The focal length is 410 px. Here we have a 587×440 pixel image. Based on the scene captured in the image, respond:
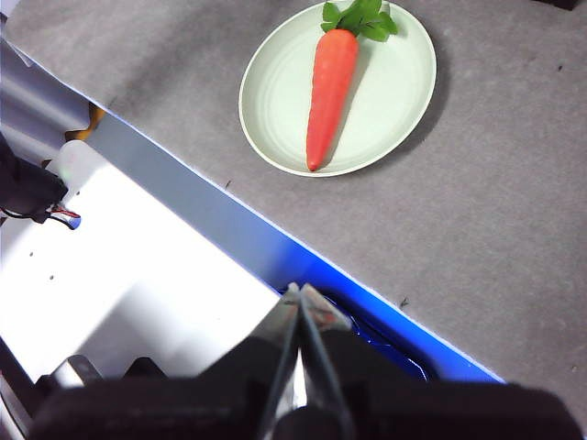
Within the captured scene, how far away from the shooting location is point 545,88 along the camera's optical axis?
0.362 metres

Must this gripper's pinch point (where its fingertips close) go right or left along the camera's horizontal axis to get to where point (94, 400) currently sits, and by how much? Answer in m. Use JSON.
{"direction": "left", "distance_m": 0.027}

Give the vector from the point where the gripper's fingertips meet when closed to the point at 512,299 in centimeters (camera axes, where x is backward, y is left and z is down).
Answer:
(-19.1, -16.5, 3.7)

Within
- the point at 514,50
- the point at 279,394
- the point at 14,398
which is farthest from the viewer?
the point at 514,50

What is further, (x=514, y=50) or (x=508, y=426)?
(x=514, y=50)

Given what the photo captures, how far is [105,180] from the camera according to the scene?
50.9 cm

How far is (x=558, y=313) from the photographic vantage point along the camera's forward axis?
12.30 inches

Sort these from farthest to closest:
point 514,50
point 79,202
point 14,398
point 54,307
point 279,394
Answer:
point 79,202 > point 54,307 > point 514,50 > point 14,398 > point 279,394

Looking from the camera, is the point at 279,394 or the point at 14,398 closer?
the point at 279,394

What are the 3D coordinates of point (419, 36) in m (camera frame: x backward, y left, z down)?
(-0.395, -0.113, -0.174)

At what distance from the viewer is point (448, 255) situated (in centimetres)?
35.0

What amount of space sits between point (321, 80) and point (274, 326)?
0.345 m

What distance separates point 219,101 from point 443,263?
1.004 ft

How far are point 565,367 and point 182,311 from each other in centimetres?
33.1

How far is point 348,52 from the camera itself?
1.321ft

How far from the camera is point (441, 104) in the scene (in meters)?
0.391

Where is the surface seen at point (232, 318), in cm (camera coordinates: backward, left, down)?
(-39.6, 6.5, 9.6)

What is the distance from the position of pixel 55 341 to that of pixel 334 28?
448 mm

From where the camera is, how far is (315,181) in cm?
41.2

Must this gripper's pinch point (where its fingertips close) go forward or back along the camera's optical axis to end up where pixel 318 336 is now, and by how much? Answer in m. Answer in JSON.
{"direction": "back", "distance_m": 0.037}

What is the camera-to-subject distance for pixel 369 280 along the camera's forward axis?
0.367 m

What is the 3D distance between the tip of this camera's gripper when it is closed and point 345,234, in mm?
256

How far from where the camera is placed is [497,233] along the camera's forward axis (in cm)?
34.2

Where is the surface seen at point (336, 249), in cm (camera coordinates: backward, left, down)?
(-38.4, -3.3, 2.9)

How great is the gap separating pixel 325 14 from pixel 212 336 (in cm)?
34.2

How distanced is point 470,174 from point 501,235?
5.9 centimetres

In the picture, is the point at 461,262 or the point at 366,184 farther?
the point at 366,184
